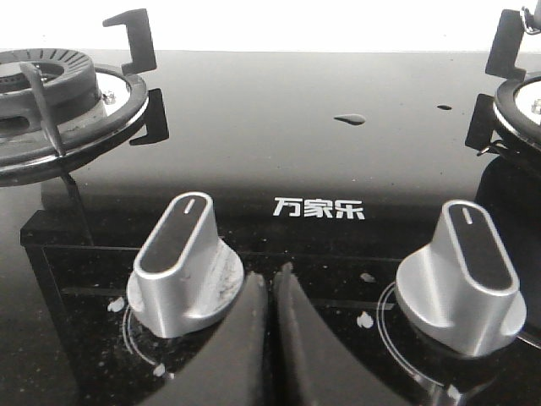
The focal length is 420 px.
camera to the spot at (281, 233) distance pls 20.4 cm.
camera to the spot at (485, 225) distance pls 14.2 cm.
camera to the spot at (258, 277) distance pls 10.9 cm.
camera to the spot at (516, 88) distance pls 32.1 cm.
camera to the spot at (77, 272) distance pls 18.4 cm.
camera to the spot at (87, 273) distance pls 18.3 cm.
